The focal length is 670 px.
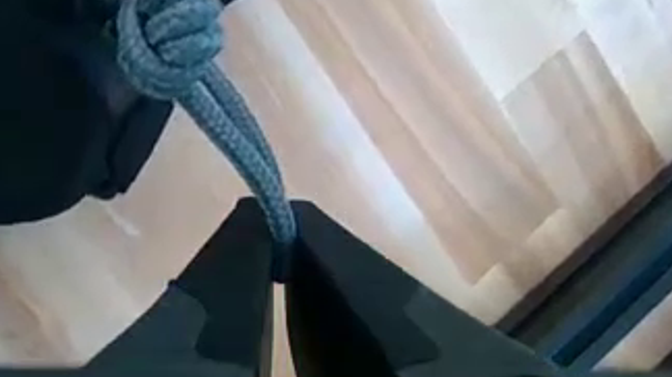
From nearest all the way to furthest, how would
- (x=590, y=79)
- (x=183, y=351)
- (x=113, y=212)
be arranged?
(x=183, y=351)
(x=113, y=212)
(x=590, y=79)

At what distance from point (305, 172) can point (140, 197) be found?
5.3cm

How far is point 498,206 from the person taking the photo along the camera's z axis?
242 mm

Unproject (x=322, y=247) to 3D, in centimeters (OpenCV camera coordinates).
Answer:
(-0.2, 0.7, 8.7)

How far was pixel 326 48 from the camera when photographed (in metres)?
0.213

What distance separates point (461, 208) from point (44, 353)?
140 millimetres

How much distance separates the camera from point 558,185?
0.251m

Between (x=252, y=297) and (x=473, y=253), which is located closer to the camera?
(x=252, y=297)

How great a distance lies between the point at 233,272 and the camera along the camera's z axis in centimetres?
7.7

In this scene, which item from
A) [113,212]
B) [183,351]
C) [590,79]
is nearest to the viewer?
[183,351]

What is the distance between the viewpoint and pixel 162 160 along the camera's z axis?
0.639ft

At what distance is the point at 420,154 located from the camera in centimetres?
22.9

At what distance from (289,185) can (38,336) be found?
0.087 meters

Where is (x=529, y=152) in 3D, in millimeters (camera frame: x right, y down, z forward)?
(65, -13, 245)

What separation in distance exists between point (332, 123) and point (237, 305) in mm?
150

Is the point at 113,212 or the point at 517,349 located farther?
the point at 113,212

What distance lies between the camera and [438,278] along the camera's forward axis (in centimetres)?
23.5

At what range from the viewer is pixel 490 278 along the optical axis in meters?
0.243

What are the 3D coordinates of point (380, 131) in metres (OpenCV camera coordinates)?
(0.014, -0.019, 0.223)

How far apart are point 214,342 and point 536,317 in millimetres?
198

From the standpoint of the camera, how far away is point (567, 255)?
0.255 metres

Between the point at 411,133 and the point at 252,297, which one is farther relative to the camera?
the point at 411,133
